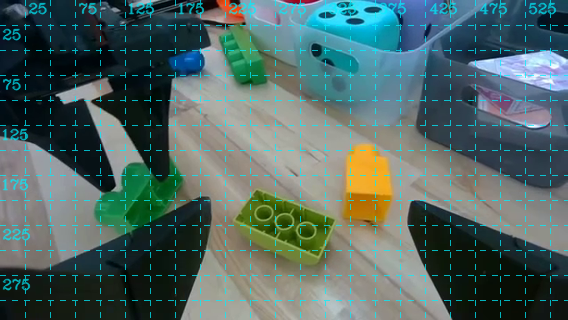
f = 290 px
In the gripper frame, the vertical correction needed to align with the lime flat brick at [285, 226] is 6 cm down.
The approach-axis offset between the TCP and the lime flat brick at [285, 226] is 8 cm.
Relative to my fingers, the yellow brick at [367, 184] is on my right.
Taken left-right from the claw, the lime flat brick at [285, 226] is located 1 cm left.
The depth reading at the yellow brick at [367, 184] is 20 cm.
